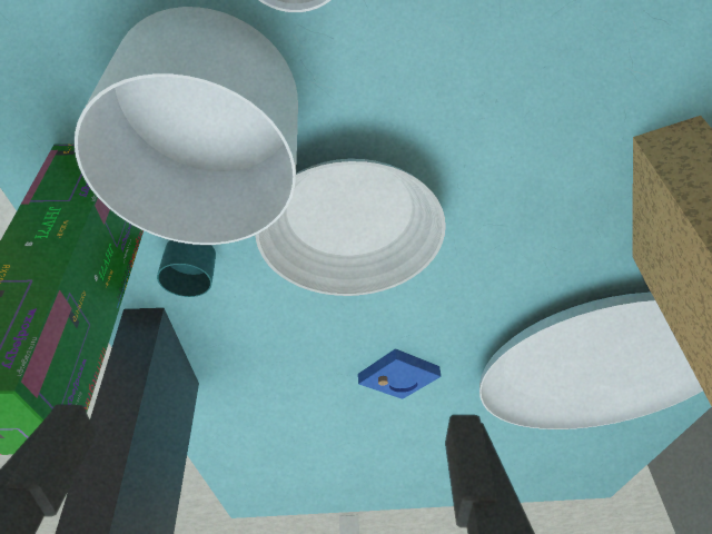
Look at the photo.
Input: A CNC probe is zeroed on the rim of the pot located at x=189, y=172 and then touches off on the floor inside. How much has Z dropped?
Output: about 6.5cm
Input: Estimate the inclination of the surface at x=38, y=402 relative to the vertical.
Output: about 0°
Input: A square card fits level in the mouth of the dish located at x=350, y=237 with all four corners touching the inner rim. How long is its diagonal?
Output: about 12.7cm
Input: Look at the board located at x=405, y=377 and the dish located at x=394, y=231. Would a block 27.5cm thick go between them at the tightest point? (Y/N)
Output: N
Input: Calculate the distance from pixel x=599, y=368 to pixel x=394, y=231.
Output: about 33.3cm
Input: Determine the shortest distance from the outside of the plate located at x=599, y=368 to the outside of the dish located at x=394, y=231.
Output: about 14.9cm
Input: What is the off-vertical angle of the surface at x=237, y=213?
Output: about 0°
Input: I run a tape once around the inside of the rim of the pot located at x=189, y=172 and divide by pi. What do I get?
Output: about 10.5cm
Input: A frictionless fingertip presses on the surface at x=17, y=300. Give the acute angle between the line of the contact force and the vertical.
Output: about 90°
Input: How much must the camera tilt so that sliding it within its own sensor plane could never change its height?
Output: about 49°
